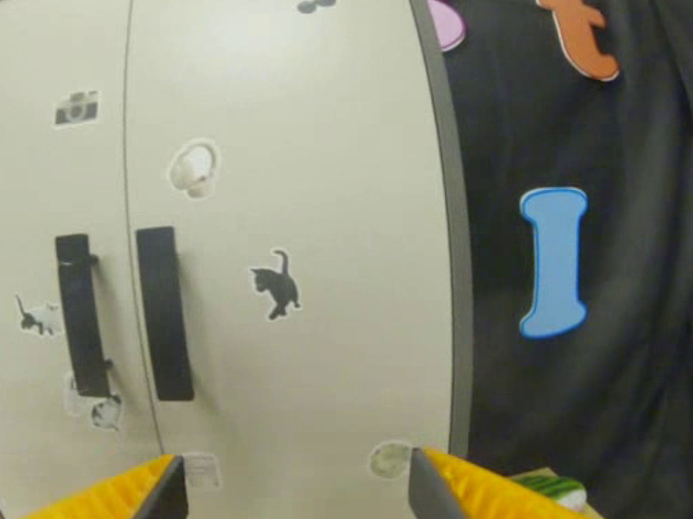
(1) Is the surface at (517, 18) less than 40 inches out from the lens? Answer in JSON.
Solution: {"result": true}
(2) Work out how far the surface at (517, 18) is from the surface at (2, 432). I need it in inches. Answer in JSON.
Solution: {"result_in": 42.1}
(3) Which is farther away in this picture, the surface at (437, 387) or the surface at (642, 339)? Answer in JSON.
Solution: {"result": "surface at (642, 339)"}
